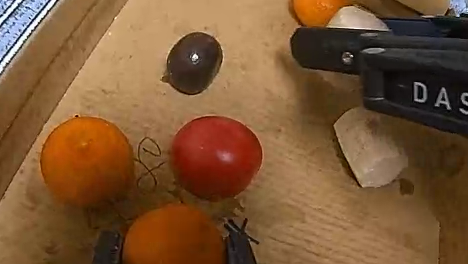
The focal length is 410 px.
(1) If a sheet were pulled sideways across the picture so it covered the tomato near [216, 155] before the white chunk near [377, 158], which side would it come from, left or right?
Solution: Left
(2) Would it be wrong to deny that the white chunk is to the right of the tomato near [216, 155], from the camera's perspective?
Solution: Yes
